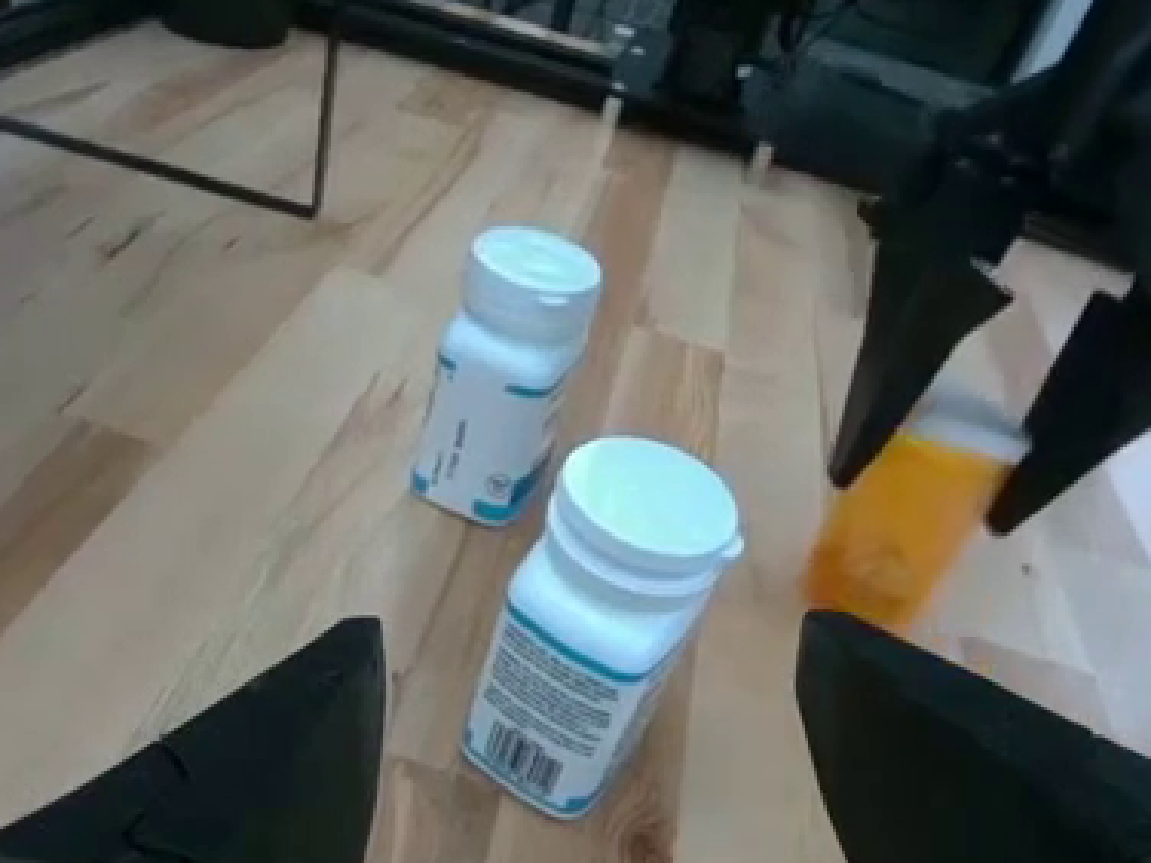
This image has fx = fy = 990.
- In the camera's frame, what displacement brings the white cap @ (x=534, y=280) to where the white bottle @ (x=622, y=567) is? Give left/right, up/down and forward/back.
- 0.6 inches right, 2.9 inches down and 3.0 inches back.
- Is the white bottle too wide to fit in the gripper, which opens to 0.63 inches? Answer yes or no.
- Yes.
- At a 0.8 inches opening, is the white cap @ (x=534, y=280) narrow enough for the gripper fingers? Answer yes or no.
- No.
